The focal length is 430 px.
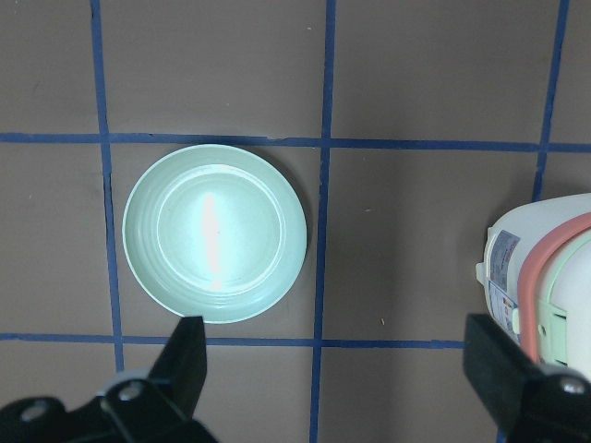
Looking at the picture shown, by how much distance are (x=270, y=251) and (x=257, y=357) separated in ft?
0.43

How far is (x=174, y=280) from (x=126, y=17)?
291 millimetres

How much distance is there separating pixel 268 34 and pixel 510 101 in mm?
274

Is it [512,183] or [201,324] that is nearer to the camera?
[201,324]

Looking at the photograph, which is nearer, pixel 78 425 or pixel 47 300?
pixel 78 425

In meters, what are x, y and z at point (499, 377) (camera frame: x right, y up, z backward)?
(0.058, -0.045, -0.123)

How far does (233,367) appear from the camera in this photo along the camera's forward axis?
0.51 metres

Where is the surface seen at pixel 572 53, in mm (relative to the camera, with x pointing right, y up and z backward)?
(297, 182, -462)

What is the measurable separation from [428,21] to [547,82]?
147 millimetres

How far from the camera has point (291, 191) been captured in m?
0.47

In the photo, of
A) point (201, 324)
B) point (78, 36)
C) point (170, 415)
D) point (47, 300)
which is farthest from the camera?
point (47, 300)

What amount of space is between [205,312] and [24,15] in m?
0.38

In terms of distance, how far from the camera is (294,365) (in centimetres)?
51.0

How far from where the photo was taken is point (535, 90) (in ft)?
1.53

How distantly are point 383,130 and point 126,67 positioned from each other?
0.946 ft

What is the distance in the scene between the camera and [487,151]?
1.561 feet

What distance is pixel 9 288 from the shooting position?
1.624 feet

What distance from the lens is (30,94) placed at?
464mm

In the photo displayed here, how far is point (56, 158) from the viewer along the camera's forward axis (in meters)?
0.47

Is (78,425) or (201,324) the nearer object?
(78,425)

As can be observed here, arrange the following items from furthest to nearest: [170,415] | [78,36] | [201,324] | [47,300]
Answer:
[47,300], [78,36], [201,324], [170,415]

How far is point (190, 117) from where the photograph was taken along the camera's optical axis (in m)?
0.47

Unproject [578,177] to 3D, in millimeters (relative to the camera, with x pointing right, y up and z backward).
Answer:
(314, 49, -480)
